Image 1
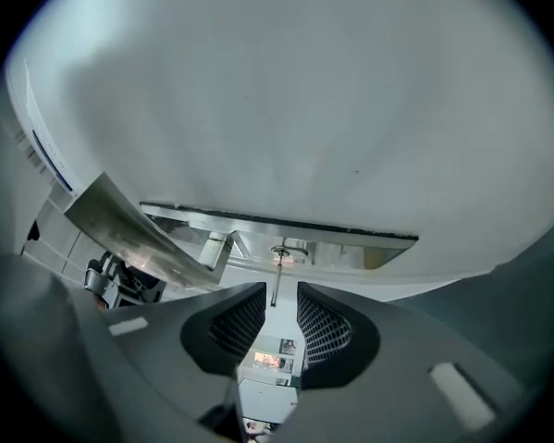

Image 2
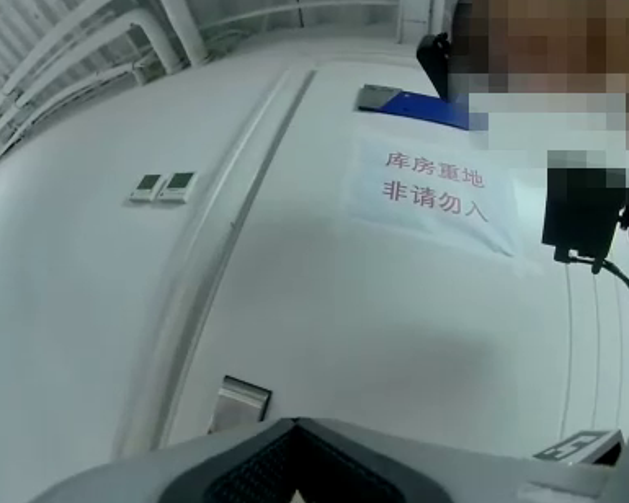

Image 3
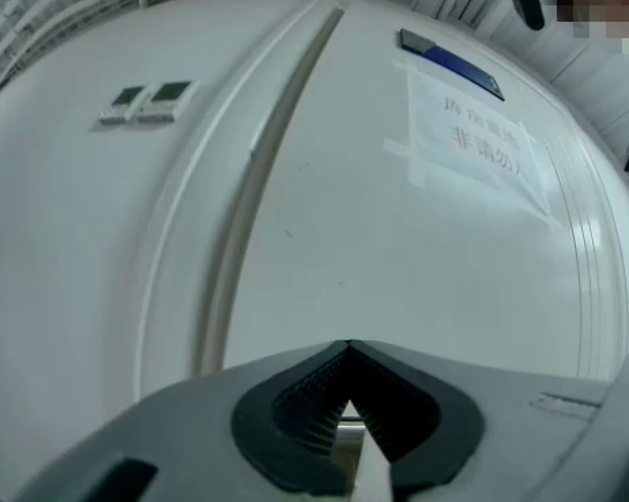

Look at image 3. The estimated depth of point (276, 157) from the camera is 20.8 centimetres.
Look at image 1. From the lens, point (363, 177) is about 7.6 centimetres away.
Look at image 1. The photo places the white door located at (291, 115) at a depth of 5.7 centimetres.
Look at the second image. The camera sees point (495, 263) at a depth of 35.1 centimetres.
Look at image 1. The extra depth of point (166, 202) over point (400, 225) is 3.2 centimetres.
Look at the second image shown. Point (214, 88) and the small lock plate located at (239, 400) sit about 91.8 centimetres from each other.
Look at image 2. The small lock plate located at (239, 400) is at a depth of 26.9 centimetres.
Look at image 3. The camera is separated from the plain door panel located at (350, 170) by 20.8 centimetres.
